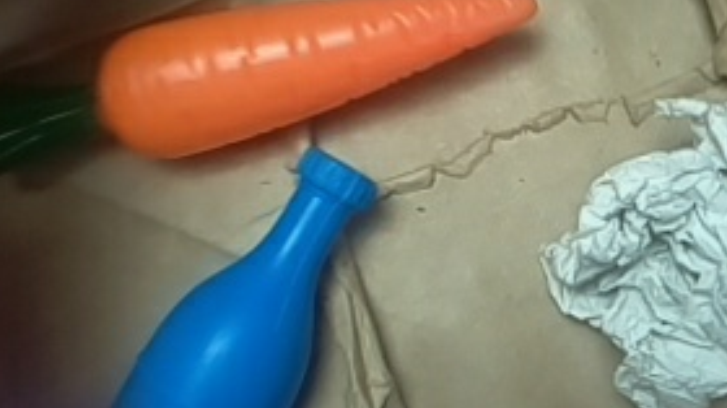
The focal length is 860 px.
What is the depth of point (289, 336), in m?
0.174
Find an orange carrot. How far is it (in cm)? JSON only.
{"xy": [307, 71], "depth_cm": 18.1}
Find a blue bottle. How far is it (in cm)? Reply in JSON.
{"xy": [234, 354], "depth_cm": 16.8}
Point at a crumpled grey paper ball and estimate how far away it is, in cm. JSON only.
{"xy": [697, 255], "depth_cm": 17.6}
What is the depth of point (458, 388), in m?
0.199
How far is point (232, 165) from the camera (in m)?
0.202
